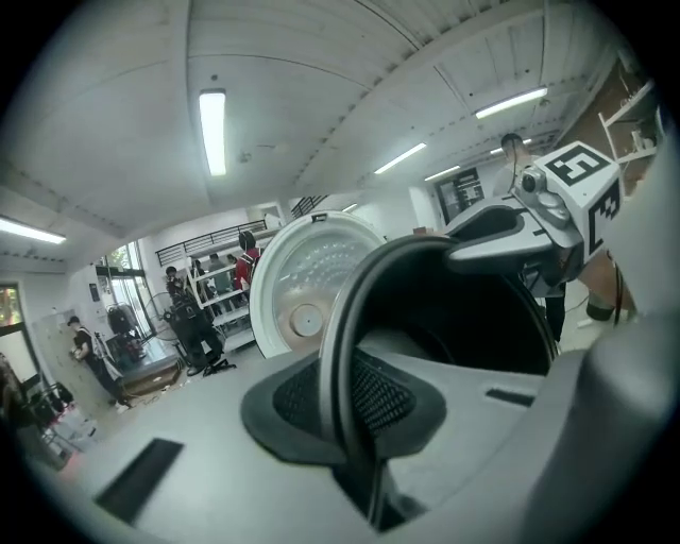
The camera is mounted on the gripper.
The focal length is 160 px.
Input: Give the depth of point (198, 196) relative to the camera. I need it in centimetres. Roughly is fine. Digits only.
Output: 209
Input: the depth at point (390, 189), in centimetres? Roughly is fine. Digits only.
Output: 491
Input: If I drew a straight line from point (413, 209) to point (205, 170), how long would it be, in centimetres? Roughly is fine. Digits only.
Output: 534
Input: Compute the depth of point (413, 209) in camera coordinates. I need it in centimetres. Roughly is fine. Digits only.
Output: 475
